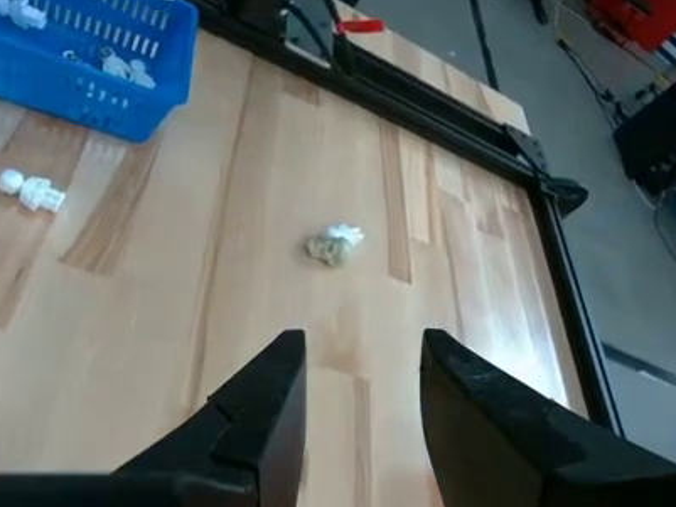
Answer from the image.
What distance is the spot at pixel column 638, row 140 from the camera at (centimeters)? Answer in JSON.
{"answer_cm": 335.9}
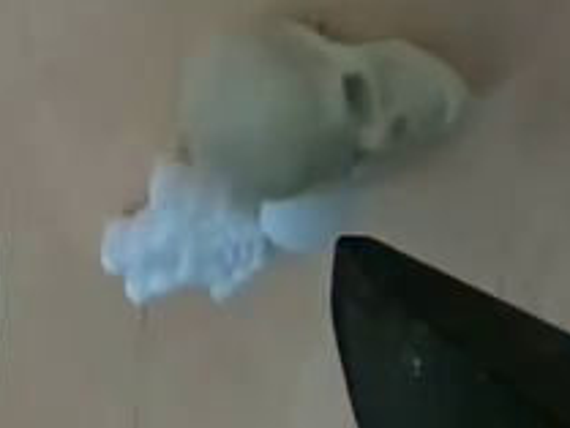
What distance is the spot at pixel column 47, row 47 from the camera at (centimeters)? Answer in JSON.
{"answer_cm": 11.5}
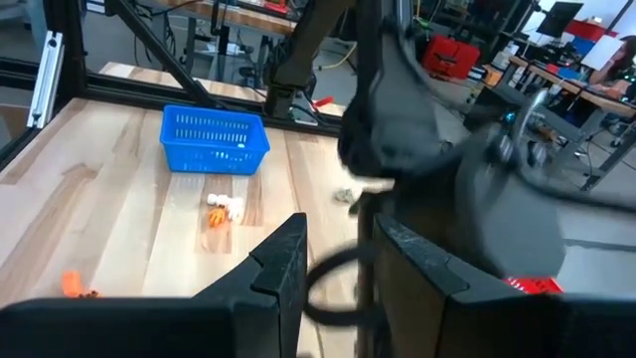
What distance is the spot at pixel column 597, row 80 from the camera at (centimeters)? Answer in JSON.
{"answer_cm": 255.3}
